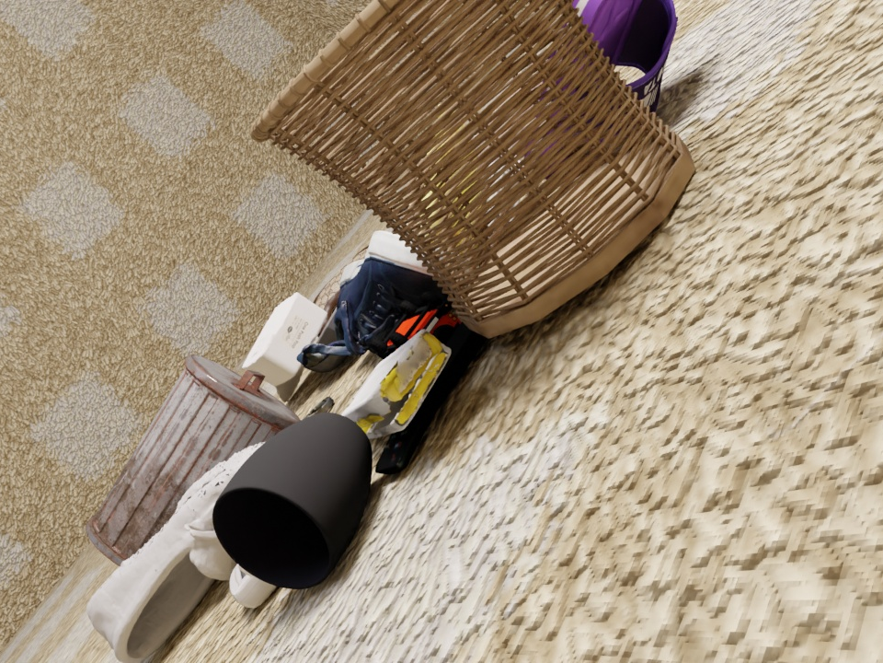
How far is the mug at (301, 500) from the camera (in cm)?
56.2
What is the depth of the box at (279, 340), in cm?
115.0
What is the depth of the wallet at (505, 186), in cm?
81.7
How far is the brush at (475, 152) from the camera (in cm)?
94.9
